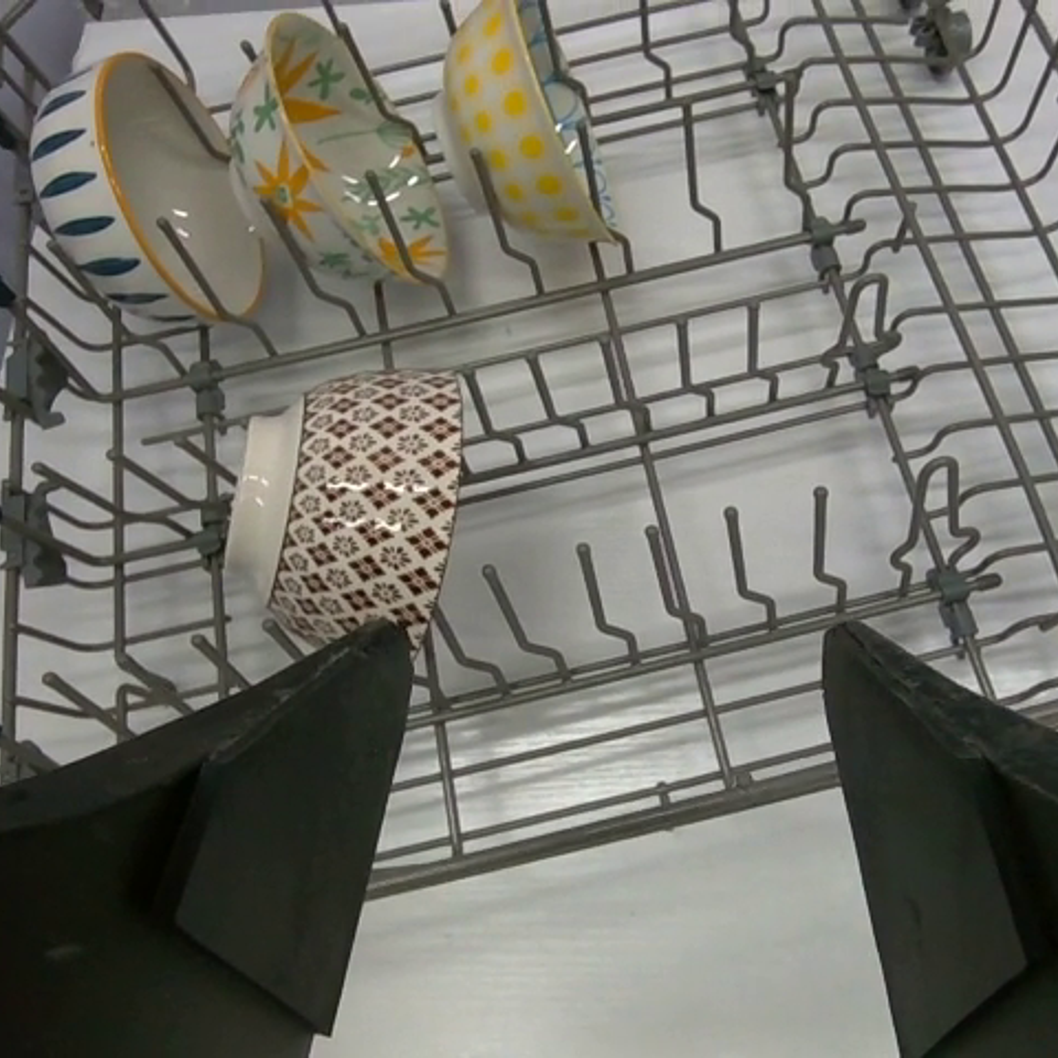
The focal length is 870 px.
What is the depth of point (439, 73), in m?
0.472
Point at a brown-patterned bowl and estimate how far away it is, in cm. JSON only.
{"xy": [355, 503], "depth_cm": 26.1}
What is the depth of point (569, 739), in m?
0.367
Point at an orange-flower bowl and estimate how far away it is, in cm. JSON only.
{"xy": [333, 150], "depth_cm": 41.6}
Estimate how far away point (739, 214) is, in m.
0.433
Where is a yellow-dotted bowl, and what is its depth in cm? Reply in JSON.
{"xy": [521, 122], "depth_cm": 33.3}
